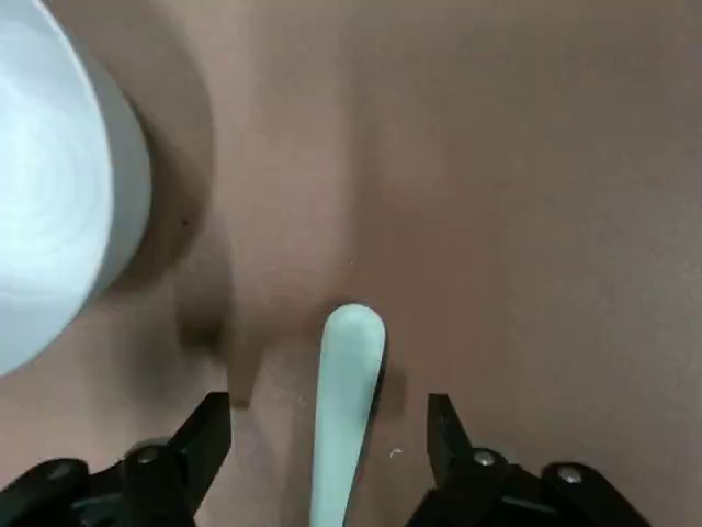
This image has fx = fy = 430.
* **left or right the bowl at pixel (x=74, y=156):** left
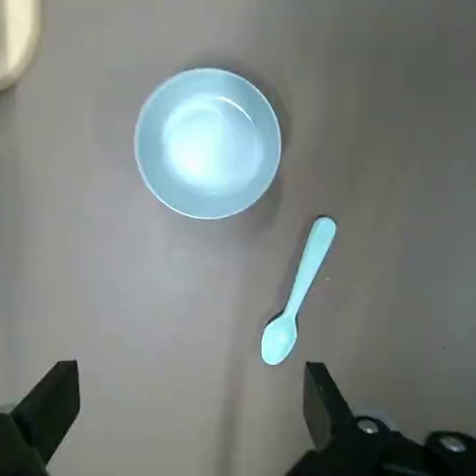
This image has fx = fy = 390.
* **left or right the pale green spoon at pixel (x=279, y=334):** right
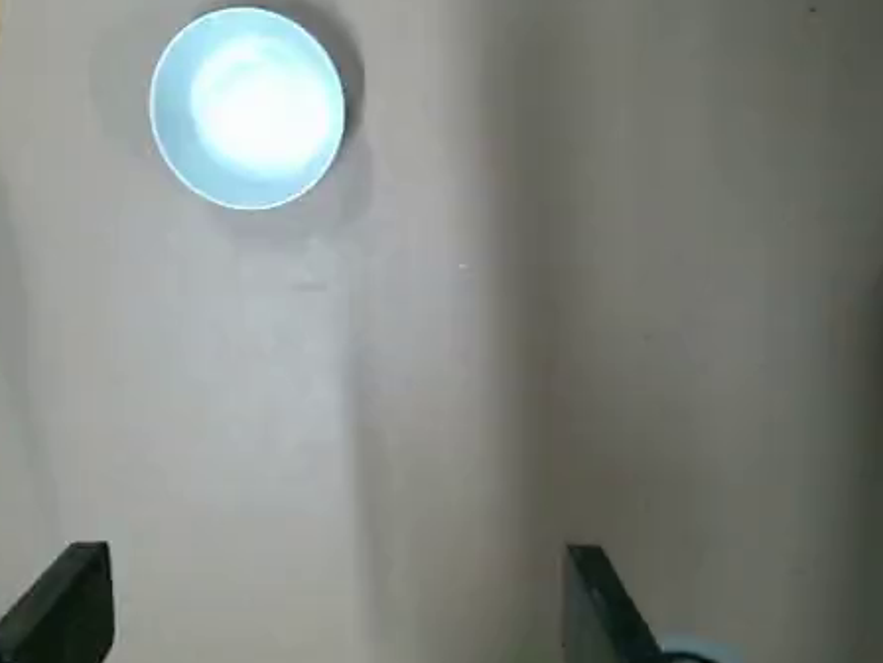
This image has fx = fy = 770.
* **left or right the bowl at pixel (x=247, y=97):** left
